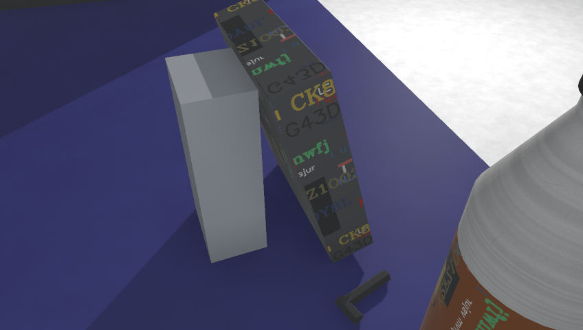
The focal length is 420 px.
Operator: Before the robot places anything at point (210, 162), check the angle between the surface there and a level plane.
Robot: 90 deg
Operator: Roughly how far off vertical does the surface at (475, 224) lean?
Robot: 1 deg
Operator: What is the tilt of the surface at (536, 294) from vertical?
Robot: 0 deg
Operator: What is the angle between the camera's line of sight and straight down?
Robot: 50 deg
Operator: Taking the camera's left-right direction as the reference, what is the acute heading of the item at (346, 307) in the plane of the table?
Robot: 36 deg
